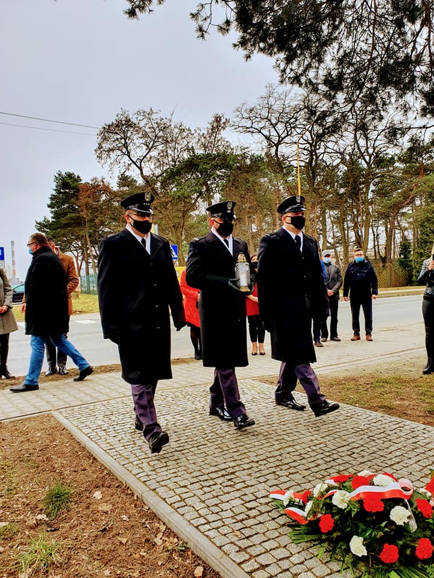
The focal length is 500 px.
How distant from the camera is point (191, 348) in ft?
36.1

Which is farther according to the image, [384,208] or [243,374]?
[384,208]

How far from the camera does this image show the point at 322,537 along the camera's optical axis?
2719mm

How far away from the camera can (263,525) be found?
2.92 m

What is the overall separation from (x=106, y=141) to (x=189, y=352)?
22493 mm

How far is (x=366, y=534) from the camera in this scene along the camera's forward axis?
8.30 feet

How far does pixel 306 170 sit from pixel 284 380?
24.5 meters

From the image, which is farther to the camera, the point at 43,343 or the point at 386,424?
the point at 43,343

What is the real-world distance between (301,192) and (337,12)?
77.6ft

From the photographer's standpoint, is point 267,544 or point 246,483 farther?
point 246,483

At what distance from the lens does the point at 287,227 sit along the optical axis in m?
5.12

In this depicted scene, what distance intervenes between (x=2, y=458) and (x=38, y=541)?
1.52 metres

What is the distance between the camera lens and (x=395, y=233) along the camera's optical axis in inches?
1971

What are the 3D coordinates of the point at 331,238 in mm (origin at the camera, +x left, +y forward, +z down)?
(-10844, 47312, -4778)

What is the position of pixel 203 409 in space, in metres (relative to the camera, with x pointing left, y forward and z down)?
(0.15, 5.45, 1.32)

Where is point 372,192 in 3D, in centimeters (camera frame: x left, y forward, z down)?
(-1099, 3528, -685)

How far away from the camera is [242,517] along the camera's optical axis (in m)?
3.02

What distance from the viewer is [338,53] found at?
20.7 feet

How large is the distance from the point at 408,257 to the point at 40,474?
4612cm

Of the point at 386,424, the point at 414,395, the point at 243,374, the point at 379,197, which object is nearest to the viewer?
the point at 386,424

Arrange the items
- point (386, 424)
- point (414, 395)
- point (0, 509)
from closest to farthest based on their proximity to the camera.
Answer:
point (0, 509) → point (386, 424) → point (414, 395)

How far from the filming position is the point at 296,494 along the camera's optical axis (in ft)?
10.1

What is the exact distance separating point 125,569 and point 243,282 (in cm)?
259
